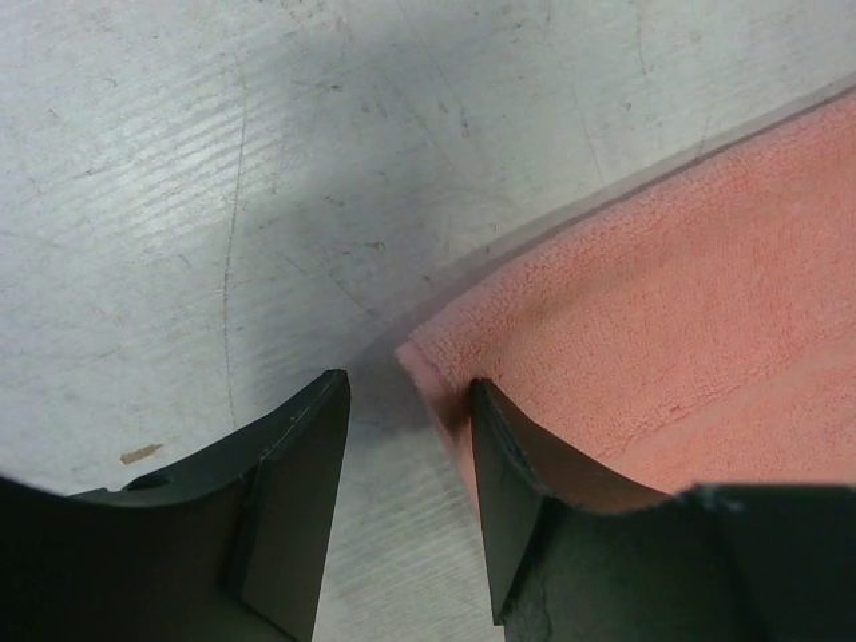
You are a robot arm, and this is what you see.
Along the direction of approach, how far does the orange towel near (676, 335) lie ahead of the tips (millimeters)? Digits only. -> 21
Where is the orange towel left-right relative to the gripper fingers, and how far (millimeters)? Digits only. Positive means right. -> 82
